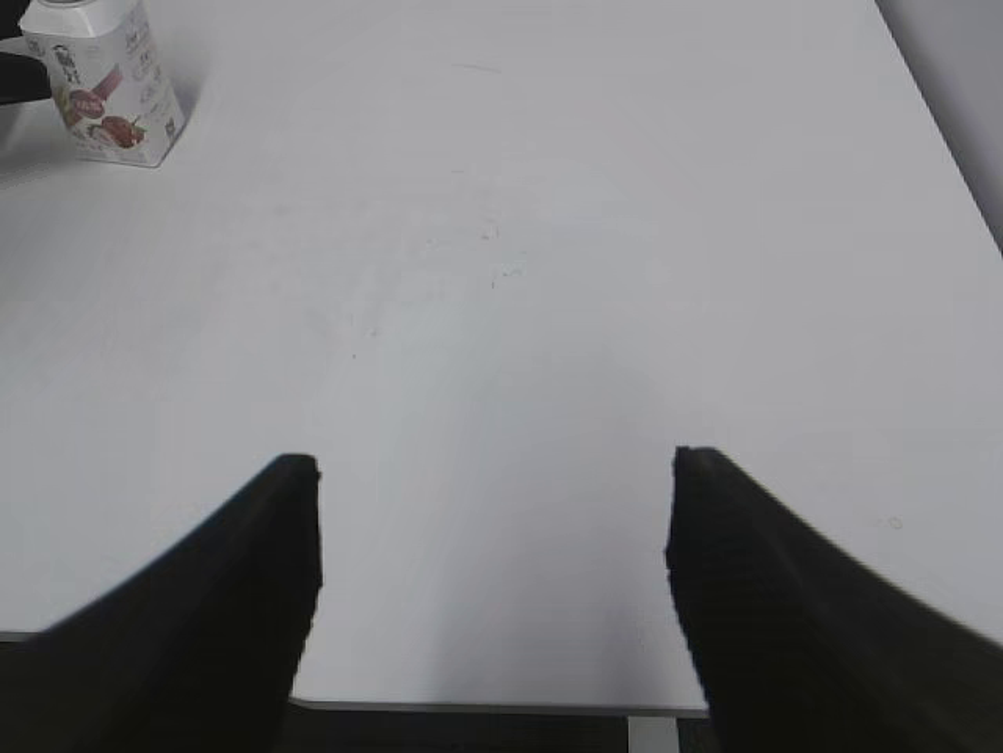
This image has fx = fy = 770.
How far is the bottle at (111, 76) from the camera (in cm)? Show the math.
Real size ≈ 6.4 cm
Endpoints: (53, 98), (159, 59)
Apparent size = √((159 - 53)² + (98 - 59)²) = 113 px
Depth = focal length · real size / apparent size = 770 · 6.4 / 113 = 43.6 cm
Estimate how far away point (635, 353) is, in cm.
42.5
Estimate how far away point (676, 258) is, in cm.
47.0
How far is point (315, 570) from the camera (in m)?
0.117
